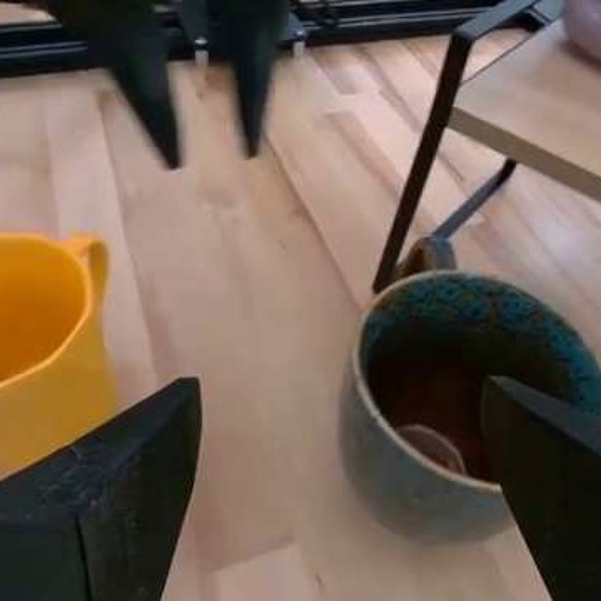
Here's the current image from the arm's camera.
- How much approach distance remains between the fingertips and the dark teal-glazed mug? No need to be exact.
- about 14cm
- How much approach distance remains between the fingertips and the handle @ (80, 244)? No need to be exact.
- about 17cm
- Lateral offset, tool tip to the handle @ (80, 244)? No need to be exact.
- 12cm to the left
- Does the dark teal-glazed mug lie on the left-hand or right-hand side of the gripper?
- right
